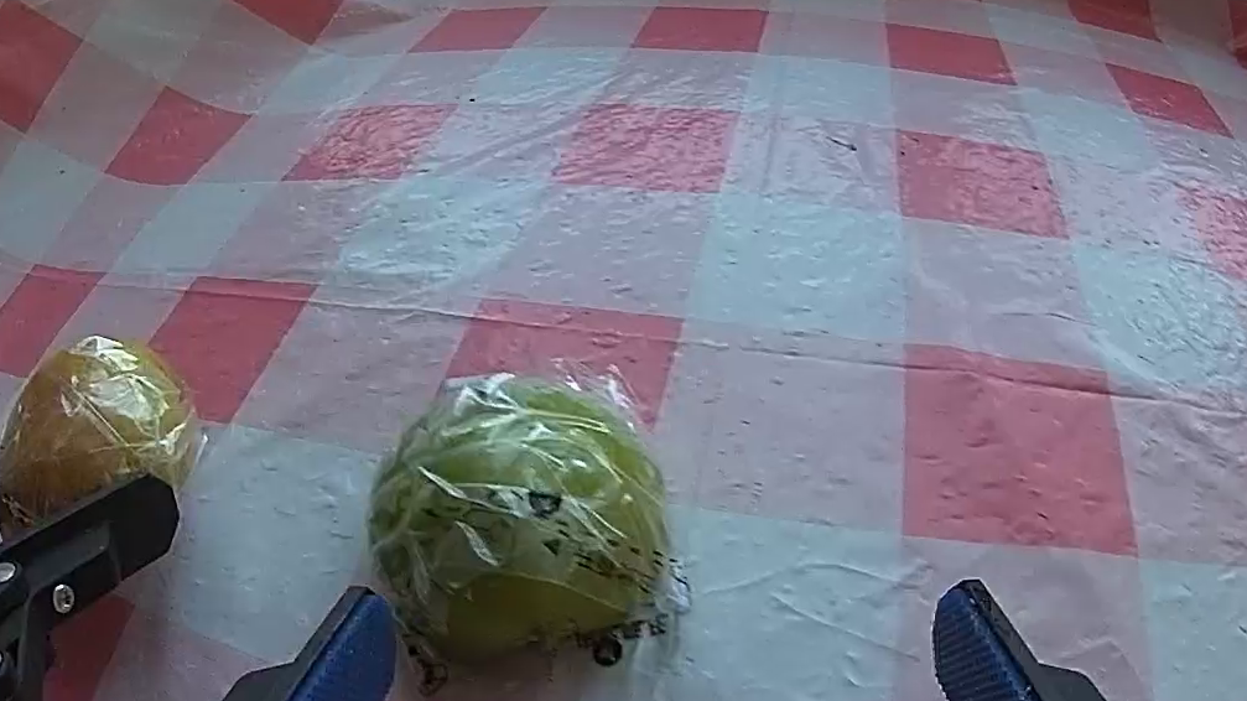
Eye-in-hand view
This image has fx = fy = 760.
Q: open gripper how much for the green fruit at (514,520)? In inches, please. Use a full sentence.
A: To fit around the green fruit at (514,520), the fingers should spread 2.2in.
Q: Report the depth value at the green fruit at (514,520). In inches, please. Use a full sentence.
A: In camera coordinates, the green fruit at (514,520) has a depth of 4.8in.
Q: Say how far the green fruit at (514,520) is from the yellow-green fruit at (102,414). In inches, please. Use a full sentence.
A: The distance from the green fruit at (514,520) to the yellow-green fruit at (102,414) is 3.8in.
